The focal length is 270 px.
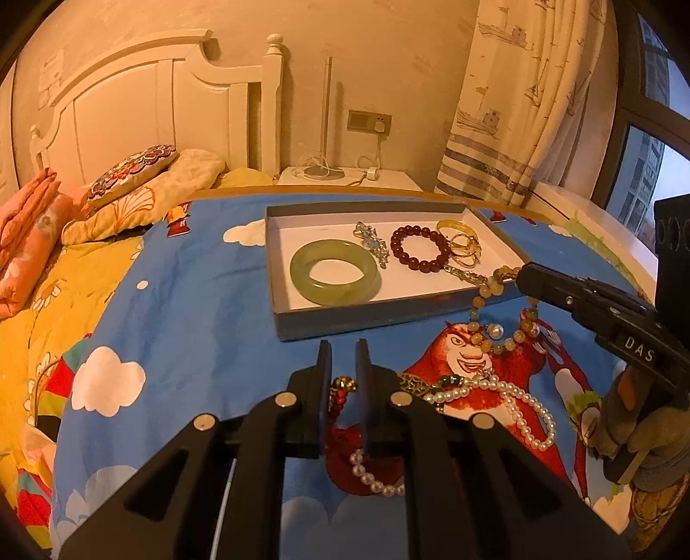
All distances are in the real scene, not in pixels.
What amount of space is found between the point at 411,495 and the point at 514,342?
0.212m

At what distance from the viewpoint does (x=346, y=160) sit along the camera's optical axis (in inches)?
40.39

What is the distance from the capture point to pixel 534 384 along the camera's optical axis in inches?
6.75

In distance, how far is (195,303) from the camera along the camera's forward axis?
0.208 m

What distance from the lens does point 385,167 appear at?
3.478ft

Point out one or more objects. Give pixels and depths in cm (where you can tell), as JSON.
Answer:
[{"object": "red cord bracelet", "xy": [341, 388]}, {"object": "tray", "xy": [345, 321], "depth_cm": 19.4}, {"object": "thick smooth green jade bangle", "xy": [334, 272]}, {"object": "blue cloth", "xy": [194, 293], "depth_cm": 21.7}, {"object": "dark red bead bracelet", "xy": [419, 248]}]

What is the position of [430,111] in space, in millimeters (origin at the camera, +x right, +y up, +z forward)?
(364, 725, 908)

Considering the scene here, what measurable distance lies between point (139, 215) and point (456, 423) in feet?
2.669

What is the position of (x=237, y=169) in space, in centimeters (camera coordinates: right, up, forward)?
(-43.1, 46.4, 94.3)

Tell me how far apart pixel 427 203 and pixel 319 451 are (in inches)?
13.64

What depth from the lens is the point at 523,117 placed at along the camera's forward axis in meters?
0.550

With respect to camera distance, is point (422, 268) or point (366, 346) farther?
point (422, 268)

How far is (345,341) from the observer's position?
0.198m

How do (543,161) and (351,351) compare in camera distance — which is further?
(543,161)

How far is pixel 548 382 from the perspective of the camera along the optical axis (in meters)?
0.172

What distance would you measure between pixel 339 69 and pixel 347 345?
3.407 feet

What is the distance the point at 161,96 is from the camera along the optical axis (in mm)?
665

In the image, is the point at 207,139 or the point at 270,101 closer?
the point at 270,101
